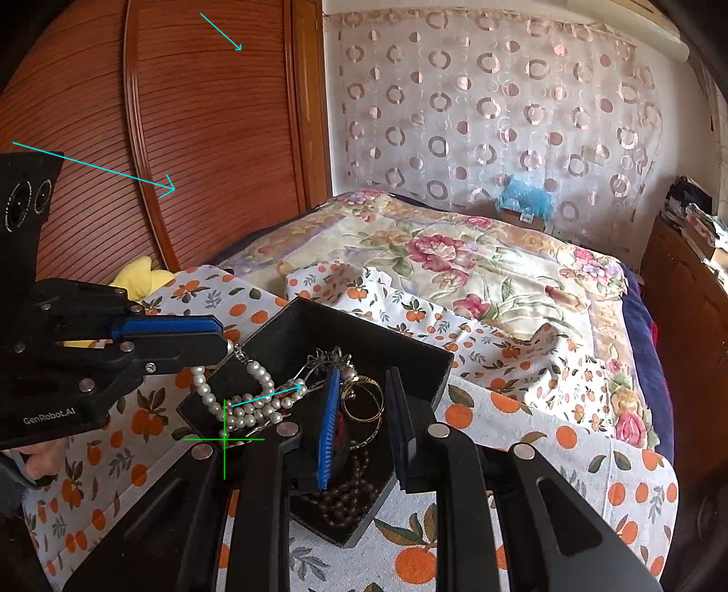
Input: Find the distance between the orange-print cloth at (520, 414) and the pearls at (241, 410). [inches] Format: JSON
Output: {"answer_in": 8.0}
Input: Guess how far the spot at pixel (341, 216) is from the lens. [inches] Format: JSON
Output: {"answer_in": 45.0}
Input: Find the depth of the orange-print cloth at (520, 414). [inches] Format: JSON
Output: {"answer_in": 7.1}
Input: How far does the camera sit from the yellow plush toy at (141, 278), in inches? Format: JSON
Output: {"answer_in": 20.1}
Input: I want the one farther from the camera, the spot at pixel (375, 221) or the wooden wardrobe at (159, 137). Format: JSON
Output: {"answer": "spot at pixel (375, 221)"}
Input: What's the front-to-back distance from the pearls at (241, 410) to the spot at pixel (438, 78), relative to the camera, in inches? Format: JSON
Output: {"answer_in": 45.2}
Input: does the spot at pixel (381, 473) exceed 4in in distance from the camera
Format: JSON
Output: {"answer": true}
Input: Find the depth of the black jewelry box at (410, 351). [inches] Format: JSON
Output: {"answer_in": 6.9}
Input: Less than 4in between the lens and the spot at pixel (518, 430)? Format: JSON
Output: {"answer": false}
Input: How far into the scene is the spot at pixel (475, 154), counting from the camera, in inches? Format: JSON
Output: {"answer_in": 60.4}
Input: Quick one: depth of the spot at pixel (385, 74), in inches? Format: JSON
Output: {"answer_in": 56.8}
